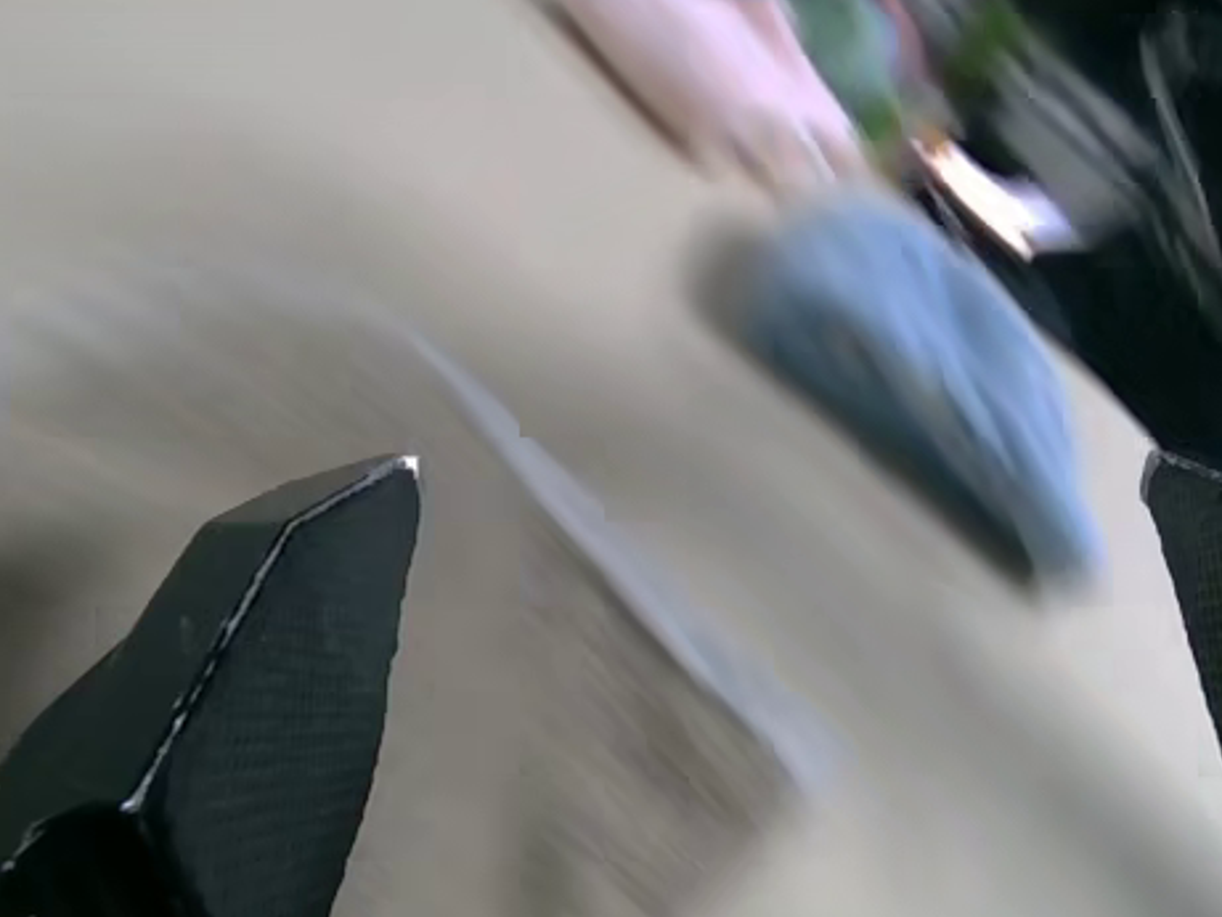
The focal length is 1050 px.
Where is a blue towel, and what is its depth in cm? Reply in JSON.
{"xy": [876, 316], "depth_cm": 37.0}
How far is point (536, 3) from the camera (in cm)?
52.7
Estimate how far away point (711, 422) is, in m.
0.329
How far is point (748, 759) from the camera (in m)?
0.220
